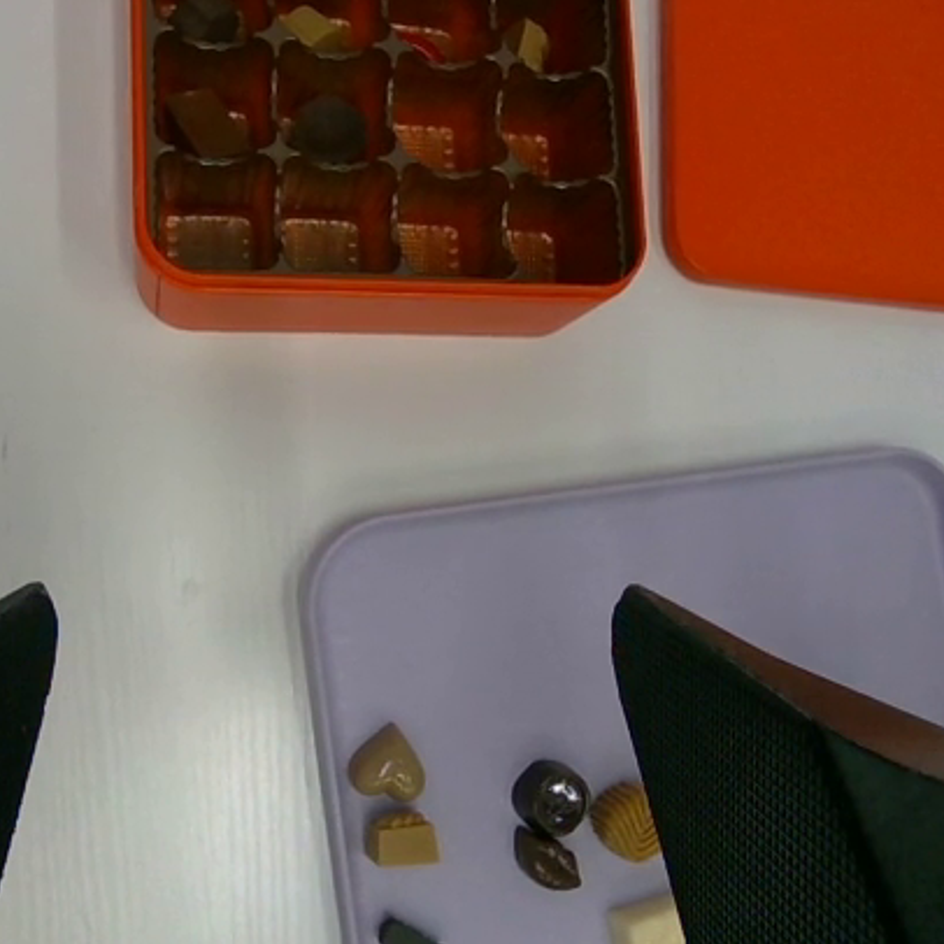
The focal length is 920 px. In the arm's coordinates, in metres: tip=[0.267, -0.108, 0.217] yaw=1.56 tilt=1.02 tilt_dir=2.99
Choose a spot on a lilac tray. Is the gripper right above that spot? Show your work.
Lilac tray: pixel (456, 624)
Where the gripper would land: (221, 616)
Offset right in the image ≈ 0.093 m
Offset up in the image ≈ -0.004 m
Image right, in the arm's axes = (cos(yaw), sin(yaw)) = (cos(1.56), sin(1.56)) = (0.011, 1.000)
Image up, in the arm's axes = (-sin(yaw), cos(yaw)) = (-1.000, 0.011)
Move = offset right × image right + offset up × image up = 0.093 × (0.011, 1.000) + (-0.004) × (-1.000, 0.011) = (0.005, 0.093) m
New position = tip + move = (0.267, -0.108) + (0.005, 0.093) = (0.272, -0.015) m
Distance to move = √(0.005² + 0.093²) = 0.093 m
Lined up (within 0.02 m)? 0.093 ≥ 0.02, so no
